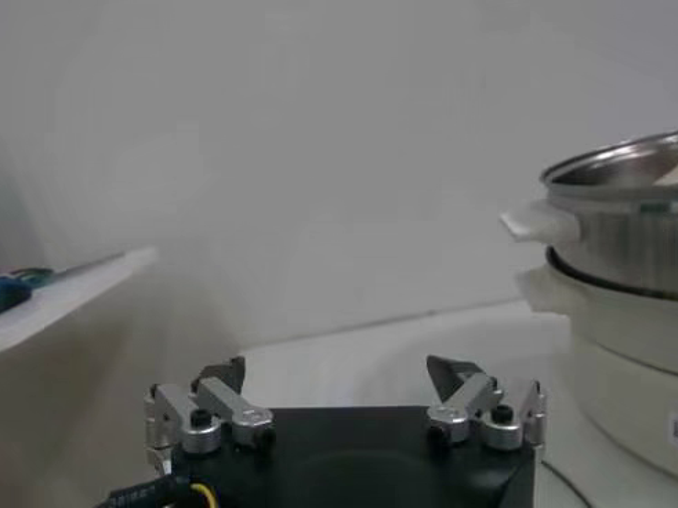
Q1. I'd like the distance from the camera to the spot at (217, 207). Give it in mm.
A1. 720 millimetres

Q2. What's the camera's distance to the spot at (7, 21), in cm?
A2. 68.2 centimetres

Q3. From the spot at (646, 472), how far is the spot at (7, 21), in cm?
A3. 97.9 centimetres

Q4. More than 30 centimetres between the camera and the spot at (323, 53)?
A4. yep

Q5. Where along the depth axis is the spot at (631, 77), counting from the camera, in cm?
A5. 62.8 centimetres

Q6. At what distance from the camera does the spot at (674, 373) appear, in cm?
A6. 31.0 centimetres

